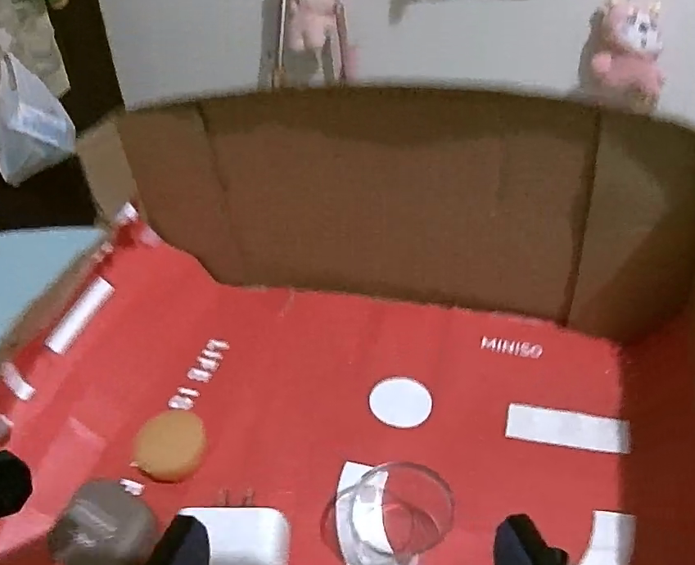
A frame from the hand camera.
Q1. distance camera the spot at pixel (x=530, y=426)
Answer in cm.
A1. ~22.8 centimeters

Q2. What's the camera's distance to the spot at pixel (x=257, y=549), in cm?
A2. ~16.2 centimeters

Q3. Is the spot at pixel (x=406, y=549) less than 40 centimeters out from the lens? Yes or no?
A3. Yes

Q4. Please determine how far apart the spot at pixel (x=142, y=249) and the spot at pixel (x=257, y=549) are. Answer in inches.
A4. ~9.0 inches

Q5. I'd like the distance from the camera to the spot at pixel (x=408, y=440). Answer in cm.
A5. ~22.8 centimeters

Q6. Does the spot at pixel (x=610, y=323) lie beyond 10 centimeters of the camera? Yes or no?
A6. Yes

